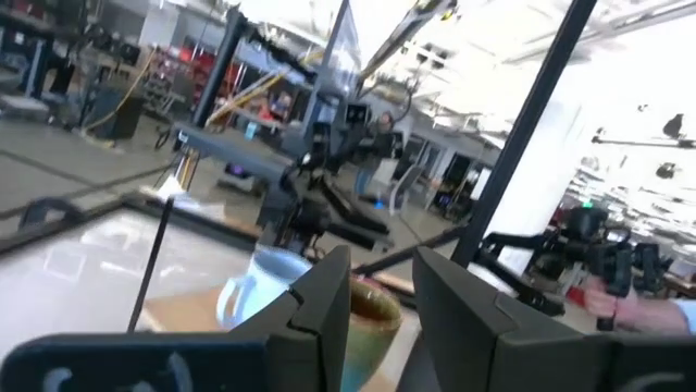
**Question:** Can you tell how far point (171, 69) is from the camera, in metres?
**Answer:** 4.184 metres

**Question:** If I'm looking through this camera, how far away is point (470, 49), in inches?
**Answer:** 182.5 inches

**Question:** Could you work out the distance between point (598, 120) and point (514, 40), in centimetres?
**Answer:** 140.1 centimetres

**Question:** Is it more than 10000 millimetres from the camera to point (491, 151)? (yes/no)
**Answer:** no

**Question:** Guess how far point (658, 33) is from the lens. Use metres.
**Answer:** 2.990 metres

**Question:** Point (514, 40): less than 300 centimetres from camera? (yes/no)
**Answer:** no

